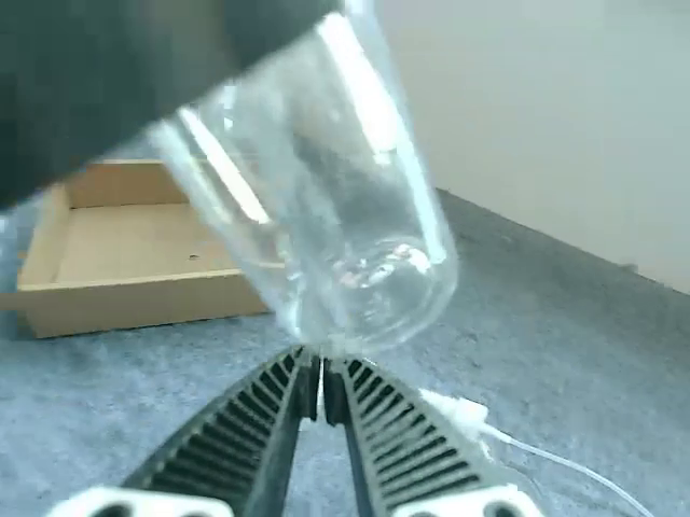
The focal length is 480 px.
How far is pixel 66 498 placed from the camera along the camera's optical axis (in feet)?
0.745

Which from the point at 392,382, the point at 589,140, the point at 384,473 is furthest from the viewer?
the point at 589,140

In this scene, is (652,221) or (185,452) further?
(652,221)

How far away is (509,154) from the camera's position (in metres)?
0.468

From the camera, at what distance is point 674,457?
0.300 meters

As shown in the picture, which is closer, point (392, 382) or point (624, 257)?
point (392, 382)

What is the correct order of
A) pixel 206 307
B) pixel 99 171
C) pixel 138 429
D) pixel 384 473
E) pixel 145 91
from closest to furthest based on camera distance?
pixel 145 91, pixel 384 473, pixel 138 429, pixel 206 307, pixel 99 171

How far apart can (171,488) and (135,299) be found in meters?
0.238

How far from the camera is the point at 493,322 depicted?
0.372m

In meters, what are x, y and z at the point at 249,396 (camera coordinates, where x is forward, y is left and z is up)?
(0.101, 0.022, -0.029)

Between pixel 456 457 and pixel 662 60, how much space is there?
40.3 cm

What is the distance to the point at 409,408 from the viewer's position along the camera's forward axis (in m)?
0.100

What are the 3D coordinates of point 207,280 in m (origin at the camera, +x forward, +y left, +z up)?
(0.300, 0.092, -0.013)

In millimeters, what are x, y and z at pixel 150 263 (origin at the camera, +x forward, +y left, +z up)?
(359, 153, -3)

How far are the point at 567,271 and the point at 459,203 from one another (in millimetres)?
129

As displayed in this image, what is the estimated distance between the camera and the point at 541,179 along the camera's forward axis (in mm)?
462

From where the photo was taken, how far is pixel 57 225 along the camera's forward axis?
0.354 meters

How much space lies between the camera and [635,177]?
419mm

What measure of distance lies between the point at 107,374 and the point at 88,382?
10 mm

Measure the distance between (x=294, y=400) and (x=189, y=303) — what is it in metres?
0.220

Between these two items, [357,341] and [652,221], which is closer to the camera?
[357,341]

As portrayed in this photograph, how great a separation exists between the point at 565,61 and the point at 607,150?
3.29 inches

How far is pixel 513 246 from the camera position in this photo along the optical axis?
46.0 centimetres
